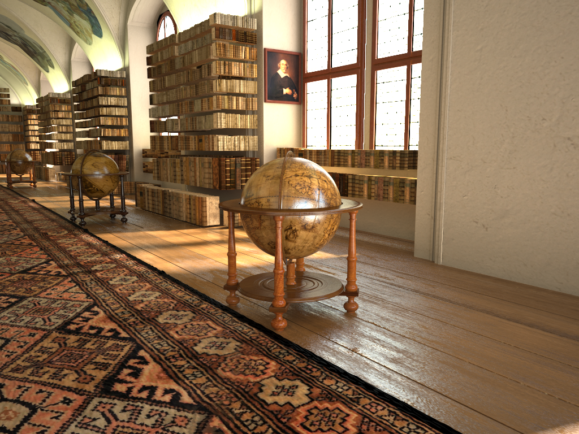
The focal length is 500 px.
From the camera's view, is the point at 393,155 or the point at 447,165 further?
the point at 393,155

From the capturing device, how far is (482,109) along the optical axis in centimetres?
570

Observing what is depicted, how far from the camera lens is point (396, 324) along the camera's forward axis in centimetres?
422

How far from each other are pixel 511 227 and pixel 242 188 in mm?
5230

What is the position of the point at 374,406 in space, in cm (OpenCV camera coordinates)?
(48, 101, 284)

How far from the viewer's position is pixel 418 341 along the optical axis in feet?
12.6

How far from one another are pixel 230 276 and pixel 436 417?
2402mm

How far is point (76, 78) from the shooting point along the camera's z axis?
22.1 meters

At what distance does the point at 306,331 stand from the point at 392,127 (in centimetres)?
501

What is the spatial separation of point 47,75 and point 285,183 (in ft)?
80.4

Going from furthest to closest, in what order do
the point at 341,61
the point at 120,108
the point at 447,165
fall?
1. the point at 120,108
2. the point at 341,61
3. the point at 447,165

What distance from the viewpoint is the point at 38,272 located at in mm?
5861

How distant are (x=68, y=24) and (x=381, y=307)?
1737 centimetres

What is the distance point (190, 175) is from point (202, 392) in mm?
7817

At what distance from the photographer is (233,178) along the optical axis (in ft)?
30.7

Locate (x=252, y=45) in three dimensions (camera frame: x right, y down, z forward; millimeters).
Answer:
(-718, -3523, 9724)

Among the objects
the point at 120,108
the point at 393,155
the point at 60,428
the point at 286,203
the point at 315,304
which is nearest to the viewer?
the point at 60,428

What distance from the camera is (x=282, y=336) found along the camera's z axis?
395 cm

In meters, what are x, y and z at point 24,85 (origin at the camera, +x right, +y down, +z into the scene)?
(-15.65, -8.39, 29.62)

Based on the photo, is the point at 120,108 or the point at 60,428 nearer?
the point at 60,428

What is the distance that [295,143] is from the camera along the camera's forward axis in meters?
10.1

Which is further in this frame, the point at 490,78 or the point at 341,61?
the point at 341,61

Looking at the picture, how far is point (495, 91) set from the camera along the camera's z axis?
555 cm
